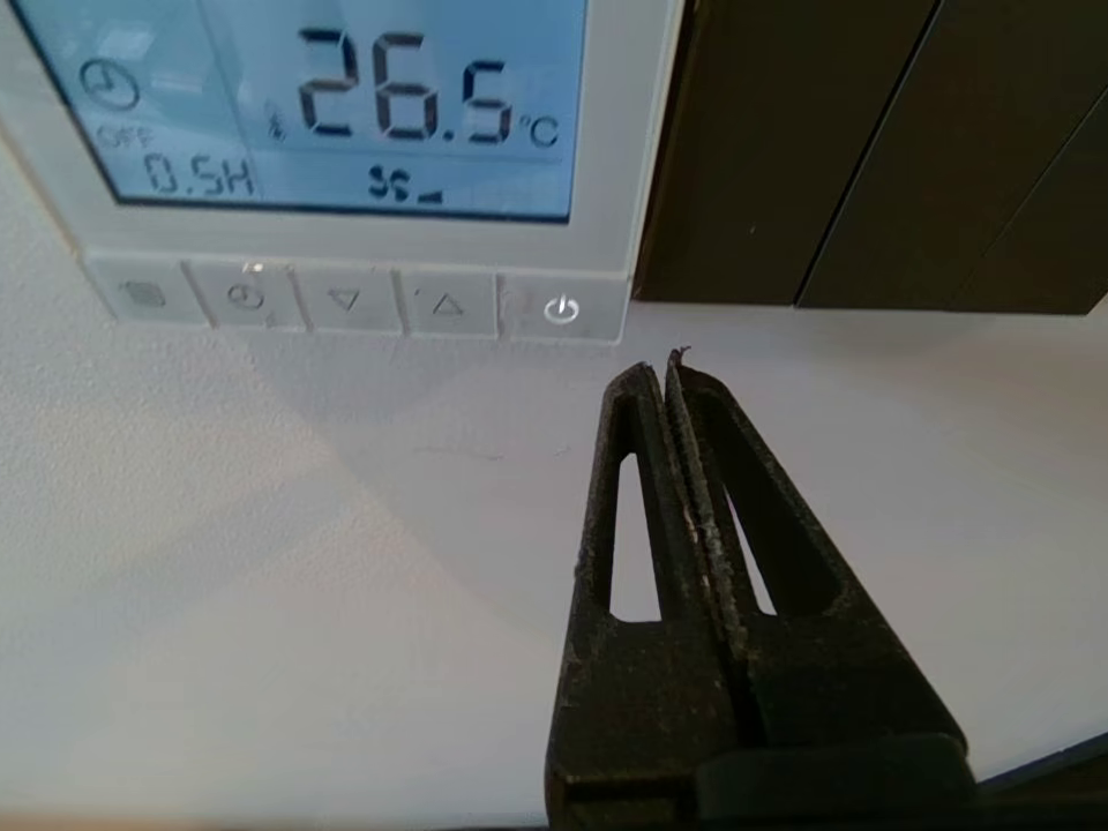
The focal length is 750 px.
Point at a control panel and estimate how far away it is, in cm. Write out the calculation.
Position in the image: (622, 247)
Edges: (29, 172), (652, 172)
Span in pixels = 652 − 29 = 623 px
Actual span ≈ 8.4 cm
Depth = focal length × actual span ÷ span in pixels = 750 × 8.4 ÷ 623 = 10.1 cm
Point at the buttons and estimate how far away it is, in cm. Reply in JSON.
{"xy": [560, 309], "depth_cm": 11.9}
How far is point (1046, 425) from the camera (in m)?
0.175
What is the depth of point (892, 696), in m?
0.073
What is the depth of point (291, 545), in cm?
21.9
